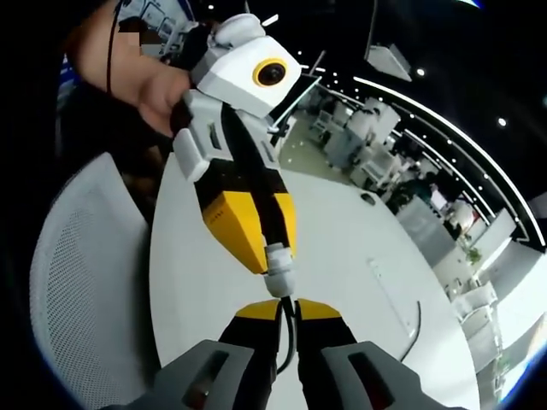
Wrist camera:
[request] What's the camera's distance to point (191, 267)? [m]
[reply] about 0.28 m
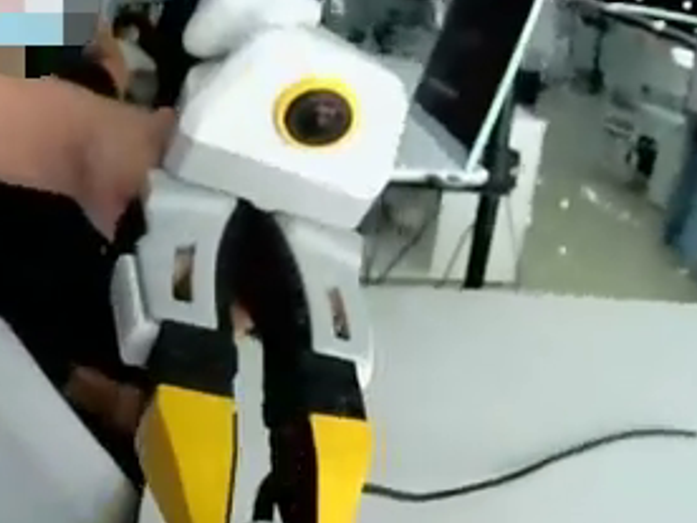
[request] What's the camera's distance to point (448, 390)? [m]
[reply] about 0.50 m
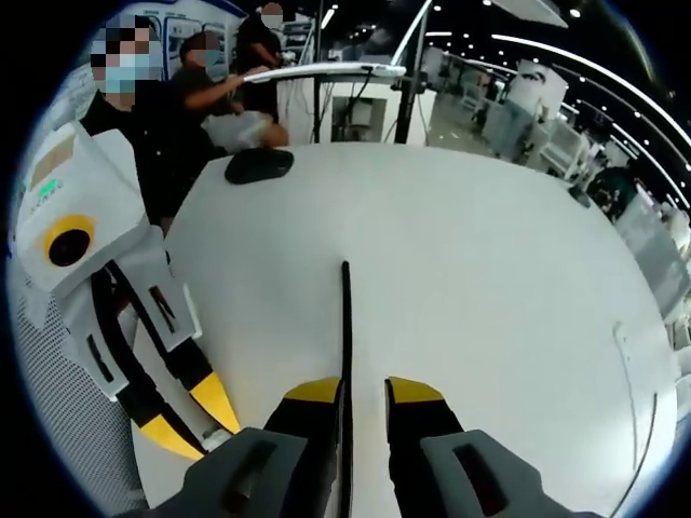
[request] What's the camera's distance to point (349, 78)? [m]
[reply] about 0.30 m
